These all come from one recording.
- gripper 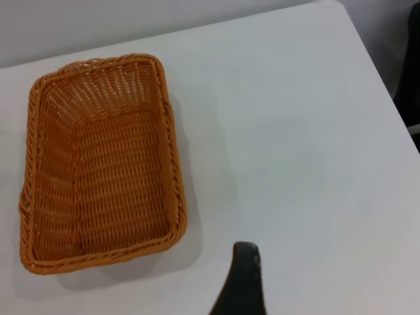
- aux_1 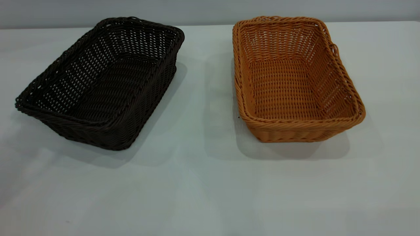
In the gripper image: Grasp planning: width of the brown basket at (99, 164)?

19.6 centimeters

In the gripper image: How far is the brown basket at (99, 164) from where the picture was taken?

59.4 centimeters

